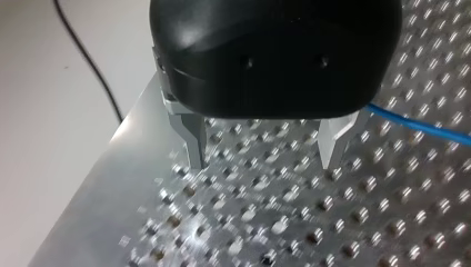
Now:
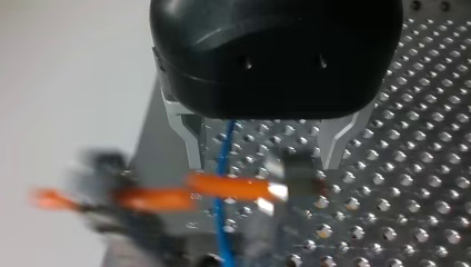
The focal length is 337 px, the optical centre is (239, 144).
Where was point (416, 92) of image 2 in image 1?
out of view
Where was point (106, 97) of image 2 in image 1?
out of view
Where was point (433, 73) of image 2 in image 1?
out of view
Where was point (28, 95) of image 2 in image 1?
out of view
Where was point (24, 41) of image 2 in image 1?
out of view
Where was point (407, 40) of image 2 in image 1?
out of view
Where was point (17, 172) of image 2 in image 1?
out of view
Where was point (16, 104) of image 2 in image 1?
out of view
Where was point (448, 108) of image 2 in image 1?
out of view
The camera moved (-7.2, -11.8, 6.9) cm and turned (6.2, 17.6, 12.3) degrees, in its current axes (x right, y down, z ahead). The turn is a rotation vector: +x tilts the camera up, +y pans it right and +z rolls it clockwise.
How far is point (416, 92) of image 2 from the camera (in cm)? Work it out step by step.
In image 1: out of view, so can't triangulate
Depth ~ 28.6 cm
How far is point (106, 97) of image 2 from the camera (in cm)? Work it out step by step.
In image 1: out of view, so can't triangulate
Depth ~ 30.2 cm
